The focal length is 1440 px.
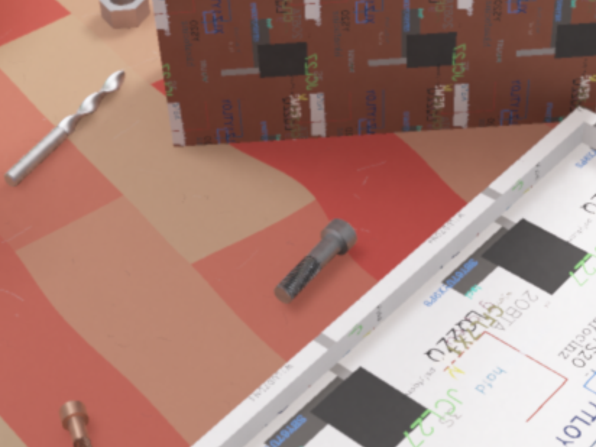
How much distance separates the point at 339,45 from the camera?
55.1 cm

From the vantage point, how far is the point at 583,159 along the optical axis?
56.1 centimetres

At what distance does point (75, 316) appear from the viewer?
51.9cm

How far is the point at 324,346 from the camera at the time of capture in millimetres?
484

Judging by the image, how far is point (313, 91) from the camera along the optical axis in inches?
22.28

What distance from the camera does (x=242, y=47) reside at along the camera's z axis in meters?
0.55

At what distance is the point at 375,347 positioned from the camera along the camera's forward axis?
1.629 feet

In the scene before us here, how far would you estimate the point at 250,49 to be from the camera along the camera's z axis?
0.55 metres

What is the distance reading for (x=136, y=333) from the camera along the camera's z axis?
51.1cm
